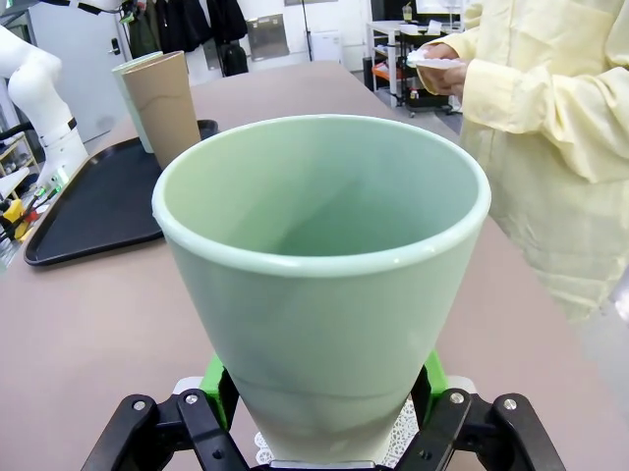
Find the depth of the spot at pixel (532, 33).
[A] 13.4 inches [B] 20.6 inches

A

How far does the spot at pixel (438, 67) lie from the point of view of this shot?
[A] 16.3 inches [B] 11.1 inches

A

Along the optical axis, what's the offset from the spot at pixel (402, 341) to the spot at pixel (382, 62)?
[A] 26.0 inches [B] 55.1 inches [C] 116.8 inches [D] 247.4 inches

C

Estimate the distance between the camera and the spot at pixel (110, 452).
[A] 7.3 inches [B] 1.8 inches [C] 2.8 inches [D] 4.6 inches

C

